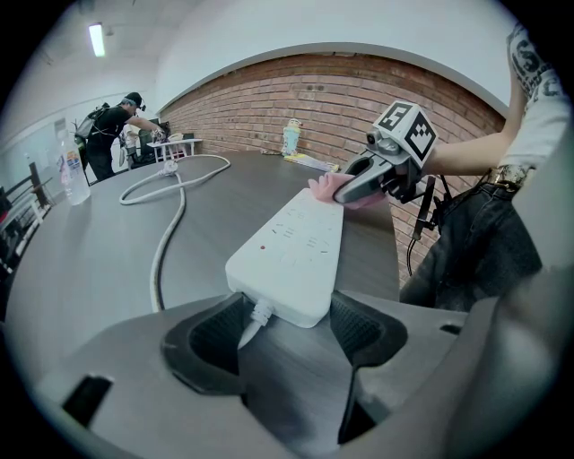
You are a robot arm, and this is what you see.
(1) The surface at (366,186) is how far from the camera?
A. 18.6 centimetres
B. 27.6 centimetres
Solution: A. 18.6 centimetres
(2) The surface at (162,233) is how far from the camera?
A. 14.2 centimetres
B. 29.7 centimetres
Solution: A. 14.2 centimetres
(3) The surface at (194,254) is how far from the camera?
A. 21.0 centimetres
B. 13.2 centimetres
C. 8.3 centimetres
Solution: B. 13.2 centimetres
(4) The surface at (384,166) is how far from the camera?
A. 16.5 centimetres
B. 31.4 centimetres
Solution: A. 16.5 centimetres
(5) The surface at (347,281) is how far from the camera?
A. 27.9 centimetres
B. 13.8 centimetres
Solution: B. 13.8 centimetres
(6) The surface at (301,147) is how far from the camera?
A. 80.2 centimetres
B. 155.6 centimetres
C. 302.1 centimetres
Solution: A. 80.2 centimetres
